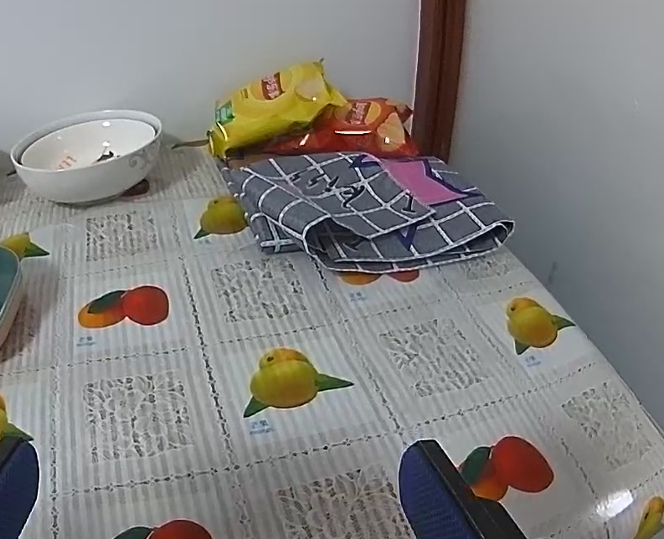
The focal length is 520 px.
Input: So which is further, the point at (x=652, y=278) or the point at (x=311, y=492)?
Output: The point at (x=652, y=278).
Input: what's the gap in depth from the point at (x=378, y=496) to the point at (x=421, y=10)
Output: 43.3 centimeters.
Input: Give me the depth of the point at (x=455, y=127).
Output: 82.4 centimeters.
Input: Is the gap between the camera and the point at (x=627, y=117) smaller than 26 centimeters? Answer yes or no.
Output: No.
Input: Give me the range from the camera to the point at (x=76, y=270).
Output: 46.7 centimeters.
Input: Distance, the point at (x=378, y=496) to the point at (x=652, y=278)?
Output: 40.4 centimeters.
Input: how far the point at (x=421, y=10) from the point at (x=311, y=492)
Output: 72.5 centimeters.
